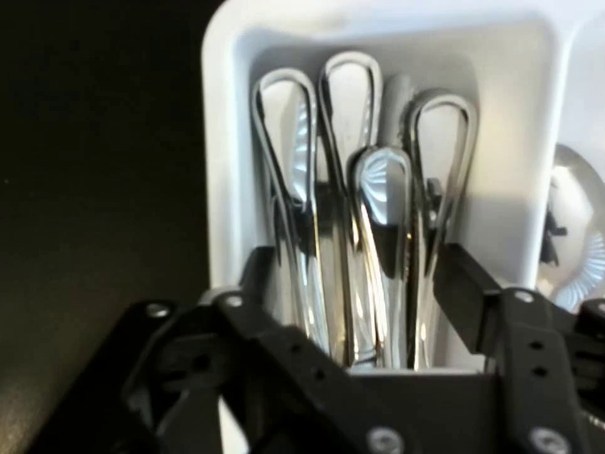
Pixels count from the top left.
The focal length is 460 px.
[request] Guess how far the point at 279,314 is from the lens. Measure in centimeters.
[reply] ~17.3 centimeters.
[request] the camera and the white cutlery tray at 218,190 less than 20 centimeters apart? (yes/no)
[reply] Yes.
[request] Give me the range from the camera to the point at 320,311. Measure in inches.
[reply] ~6.8 inches.
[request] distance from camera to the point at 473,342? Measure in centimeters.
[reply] ~14.0 centimeters.
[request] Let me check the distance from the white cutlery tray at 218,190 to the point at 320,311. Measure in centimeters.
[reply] ~6.1 centimeters.
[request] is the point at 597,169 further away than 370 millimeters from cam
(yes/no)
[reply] No.
